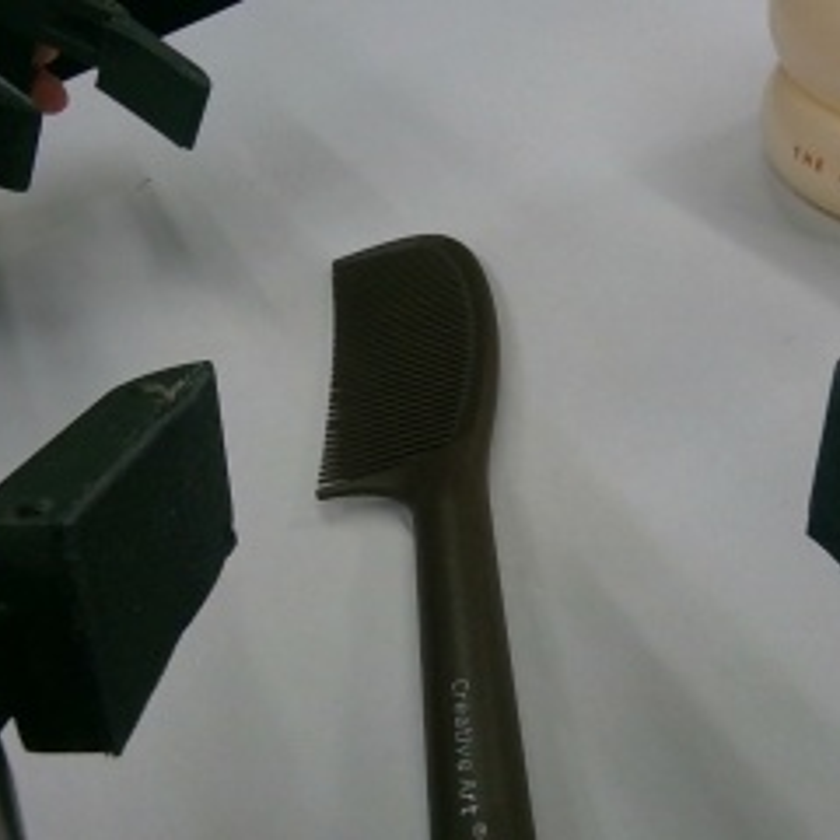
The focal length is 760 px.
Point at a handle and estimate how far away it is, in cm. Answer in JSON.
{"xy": [477, 757], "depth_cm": 13.3}
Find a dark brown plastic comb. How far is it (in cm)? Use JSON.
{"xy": [414, 379], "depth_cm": 21.3}
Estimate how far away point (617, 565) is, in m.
0.17
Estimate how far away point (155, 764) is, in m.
0.17
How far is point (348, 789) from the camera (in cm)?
15.4
